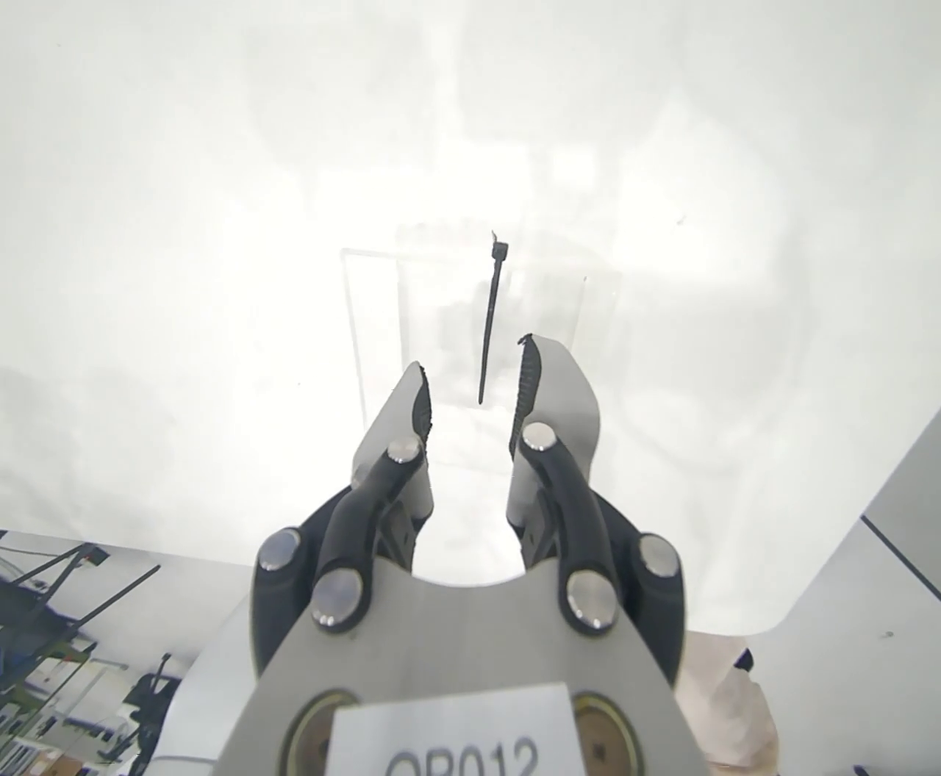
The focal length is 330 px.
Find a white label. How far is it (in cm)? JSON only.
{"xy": [520, 731], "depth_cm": 4.4}
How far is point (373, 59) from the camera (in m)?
0.117
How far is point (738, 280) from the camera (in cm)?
13.2
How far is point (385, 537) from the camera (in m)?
0.070
